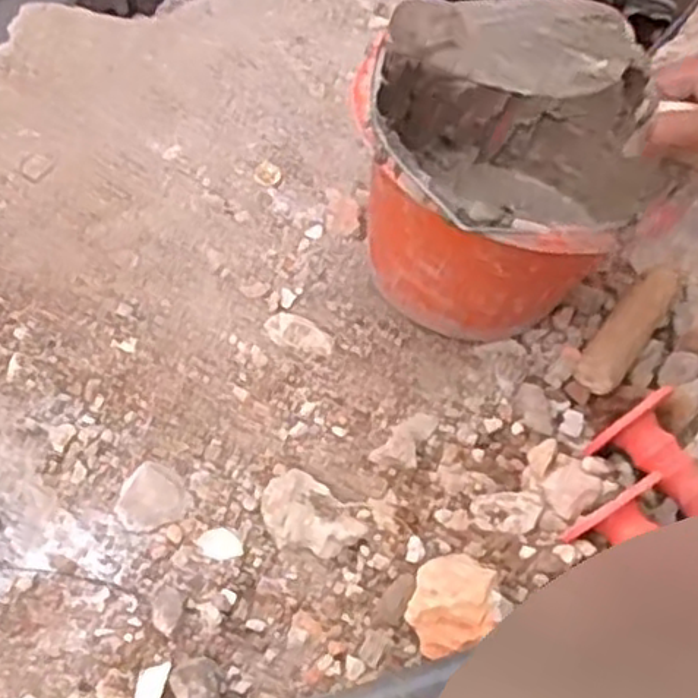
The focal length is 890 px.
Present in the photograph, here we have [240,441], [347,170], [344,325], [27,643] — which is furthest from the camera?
[347,170]

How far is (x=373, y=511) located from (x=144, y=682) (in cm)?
19.5

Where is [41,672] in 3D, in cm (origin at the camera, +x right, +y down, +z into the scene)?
(-18.8, 20.0, 51.8)

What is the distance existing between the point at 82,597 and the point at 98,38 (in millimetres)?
561

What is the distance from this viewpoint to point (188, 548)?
588mm

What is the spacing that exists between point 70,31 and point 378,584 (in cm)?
60.9

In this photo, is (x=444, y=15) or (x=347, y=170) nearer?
(x=444, y=15)

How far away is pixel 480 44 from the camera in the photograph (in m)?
0.545

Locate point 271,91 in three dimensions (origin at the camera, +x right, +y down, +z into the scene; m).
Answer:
(-0.077, -0.245, 0.872)

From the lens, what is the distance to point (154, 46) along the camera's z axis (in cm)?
87.6

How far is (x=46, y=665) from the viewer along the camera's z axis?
1.707 feet

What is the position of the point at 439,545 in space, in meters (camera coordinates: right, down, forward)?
(0.058, 0.130, 0.599)

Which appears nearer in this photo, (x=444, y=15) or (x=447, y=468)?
(x=444, y=15)

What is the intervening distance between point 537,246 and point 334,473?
0.206 metres

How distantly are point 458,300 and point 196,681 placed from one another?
0.330 meters

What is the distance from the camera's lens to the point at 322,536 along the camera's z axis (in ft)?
1.966

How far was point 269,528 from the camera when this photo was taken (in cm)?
60.2

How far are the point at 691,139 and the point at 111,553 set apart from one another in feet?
1.402

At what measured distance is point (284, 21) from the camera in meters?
0.957

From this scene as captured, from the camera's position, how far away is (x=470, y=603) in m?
0.561

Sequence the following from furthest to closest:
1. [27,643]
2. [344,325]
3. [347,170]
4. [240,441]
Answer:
1. [347,170]
2. [344,325]
3. [240,441]
4. [27,643]

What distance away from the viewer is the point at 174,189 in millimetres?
784
